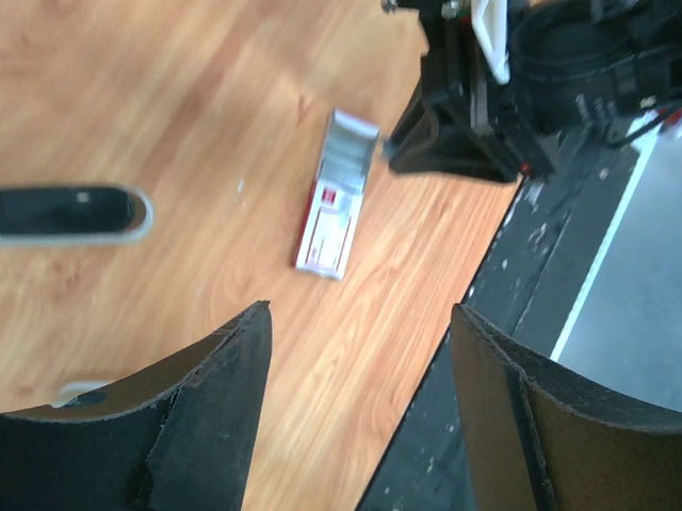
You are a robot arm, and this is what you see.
### Estimate the real-world distance between the surface at (372, 115) and the surface at (187, 424). Reply in plain English.
The actual distance between the surface at (372, 115) and the surface at (187, 424) is close to 32.4 cm.

### I'd like the distance from the camera to the surface at (433, 471). Reply in plain English.
The camera sees the surface at (433, 471) at a depth of 39.8 cm.

### What depth does the camera see the surface at (221, 31) at? Reply in plain English.
In this image, the depth of the surface at (221, 31) is roughly 32.2 cm.

### What's the z-distance of the surface at (96, 65) from the camera? Reply in plain English.
The z-distance from the camera to the surface at (96, 65) is 29.6 cm.

